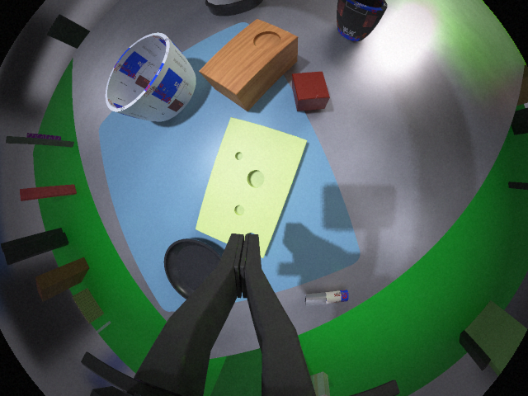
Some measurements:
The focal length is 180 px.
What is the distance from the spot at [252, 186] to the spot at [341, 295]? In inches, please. 6.2 in.
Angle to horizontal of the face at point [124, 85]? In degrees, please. 88 degrees.
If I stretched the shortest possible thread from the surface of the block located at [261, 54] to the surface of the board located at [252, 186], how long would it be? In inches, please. 0.5 in.
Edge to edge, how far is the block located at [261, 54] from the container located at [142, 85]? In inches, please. 0.9 in.
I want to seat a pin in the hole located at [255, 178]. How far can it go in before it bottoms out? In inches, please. 0.3 in.
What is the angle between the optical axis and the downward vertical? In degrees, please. 10 degrees.
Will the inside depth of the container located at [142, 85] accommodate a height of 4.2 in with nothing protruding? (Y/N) N.
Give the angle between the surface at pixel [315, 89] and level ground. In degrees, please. 0 degrees.
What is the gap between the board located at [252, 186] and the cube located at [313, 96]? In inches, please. 1.1 in.
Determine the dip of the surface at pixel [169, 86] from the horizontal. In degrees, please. 88 degrees.
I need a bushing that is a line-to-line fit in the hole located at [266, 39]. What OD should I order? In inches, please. 1.0 in.
